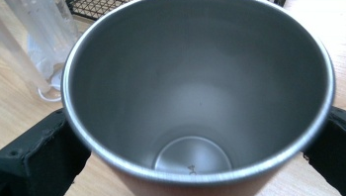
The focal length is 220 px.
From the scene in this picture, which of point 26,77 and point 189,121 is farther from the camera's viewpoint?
point 26,77

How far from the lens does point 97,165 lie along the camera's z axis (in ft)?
0.617

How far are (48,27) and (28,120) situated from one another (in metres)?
0.101

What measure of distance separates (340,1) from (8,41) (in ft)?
1.384

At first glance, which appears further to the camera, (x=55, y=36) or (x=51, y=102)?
(x=51, y=102)

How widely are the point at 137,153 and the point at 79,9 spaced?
1.027ft

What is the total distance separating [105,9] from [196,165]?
0.998ft

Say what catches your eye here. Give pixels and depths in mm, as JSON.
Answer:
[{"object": "steel tumbler", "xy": [197, 96], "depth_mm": 136}]

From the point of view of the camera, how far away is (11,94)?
0.249 m

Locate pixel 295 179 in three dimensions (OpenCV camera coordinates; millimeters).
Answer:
(97, 65, 168)

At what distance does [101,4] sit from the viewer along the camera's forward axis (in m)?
0.356

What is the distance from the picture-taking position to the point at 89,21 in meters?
0.332

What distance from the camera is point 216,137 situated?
0.146 metres

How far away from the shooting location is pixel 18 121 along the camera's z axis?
0.739 ft

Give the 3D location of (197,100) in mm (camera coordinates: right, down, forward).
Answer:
(16, 2, 137)

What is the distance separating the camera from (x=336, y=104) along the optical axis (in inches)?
8.12

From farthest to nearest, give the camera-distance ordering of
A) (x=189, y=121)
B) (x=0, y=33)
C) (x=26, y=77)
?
(x=26, y=77), (x=0, y=33), (x=189, y=121)

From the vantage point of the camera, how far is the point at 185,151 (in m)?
0.148
